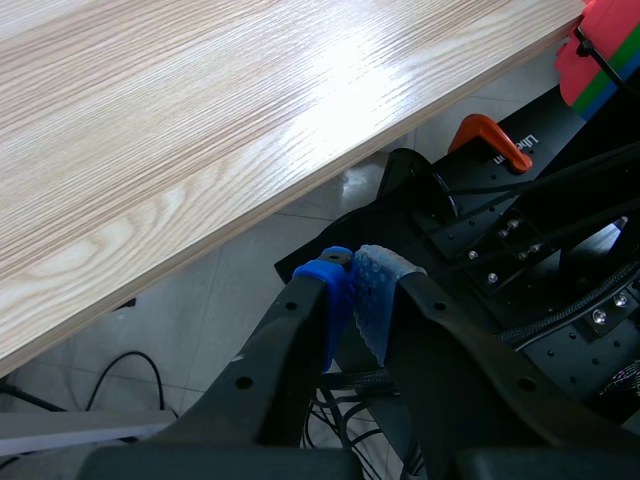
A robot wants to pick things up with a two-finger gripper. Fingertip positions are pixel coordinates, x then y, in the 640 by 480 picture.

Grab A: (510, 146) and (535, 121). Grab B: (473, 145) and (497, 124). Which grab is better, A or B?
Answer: B

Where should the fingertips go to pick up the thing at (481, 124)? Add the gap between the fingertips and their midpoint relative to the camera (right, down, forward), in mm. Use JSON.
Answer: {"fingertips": [[482, 156], [508, 128]], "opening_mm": 55, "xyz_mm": [211, -130, 480]}

